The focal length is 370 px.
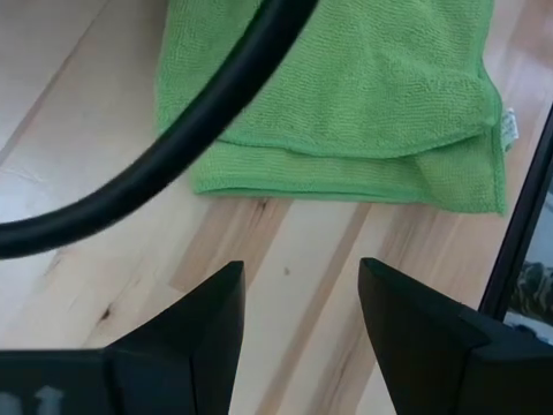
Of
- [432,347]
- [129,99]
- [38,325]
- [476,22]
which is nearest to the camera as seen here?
[432,347]

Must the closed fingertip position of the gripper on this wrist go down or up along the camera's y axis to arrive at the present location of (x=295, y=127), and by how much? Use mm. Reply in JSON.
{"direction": "up", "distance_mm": 62}

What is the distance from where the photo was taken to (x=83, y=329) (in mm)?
167

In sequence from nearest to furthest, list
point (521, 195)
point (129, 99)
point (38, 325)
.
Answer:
point (38, 325), point (129, 99), point (521, 195)

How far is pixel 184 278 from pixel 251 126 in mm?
84

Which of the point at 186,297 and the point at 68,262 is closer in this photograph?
the point at 186,297

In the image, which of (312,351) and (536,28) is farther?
(536,28)

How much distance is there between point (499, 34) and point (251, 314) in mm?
254

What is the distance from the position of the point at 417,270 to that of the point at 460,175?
0.209 ft

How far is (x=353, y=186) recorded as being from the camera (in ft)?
0.683

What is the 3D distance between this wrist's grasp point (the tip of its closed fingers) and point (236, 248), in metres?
0.088

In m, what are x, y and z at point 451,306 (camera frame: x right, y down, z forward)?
(0.034, 0.020, 0.074)

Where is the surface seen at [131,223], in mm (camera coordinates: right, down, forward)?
(-70, 8, 178)

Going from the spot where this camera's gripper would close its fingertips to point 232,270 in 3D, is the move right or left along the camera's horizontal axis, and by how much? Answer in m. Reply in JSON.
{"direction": "left", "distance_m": 0.019}

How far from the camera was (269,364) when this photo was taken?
193mm

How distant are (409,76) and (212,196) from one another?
124mm

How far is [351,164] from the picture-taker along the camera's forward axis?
0.209 m

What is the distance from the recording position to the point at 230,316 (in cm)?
8.2

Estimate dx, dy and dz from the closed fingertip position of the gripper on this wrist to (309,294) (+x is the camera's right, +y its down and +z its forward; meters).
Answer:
(0.011, 0.027, 0.093)

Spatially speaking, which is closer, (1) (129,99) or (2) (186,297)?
(2) (186,297)

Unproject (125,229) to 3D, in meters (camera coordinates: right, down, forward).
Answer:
(-0.073, 0.011, 0.177)

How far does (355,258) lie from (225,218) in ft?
0.256

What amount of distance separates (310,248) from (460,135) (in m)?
0.096

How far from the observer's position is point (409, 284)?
87mm

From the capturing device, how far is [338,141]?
0.664 ft

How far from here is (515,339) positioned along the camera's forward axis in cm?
6.2

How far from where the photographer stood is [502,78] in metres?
0.261
